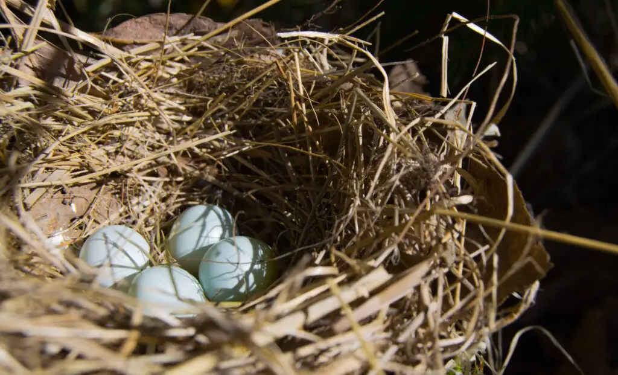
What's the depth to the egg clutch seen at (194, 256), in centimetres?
Roughly 16.6 cm.

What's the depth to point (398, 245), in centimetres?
Roughly 14.1 cm.

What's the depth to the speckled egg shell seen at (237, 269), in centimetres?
Roughly 15.4 cm.

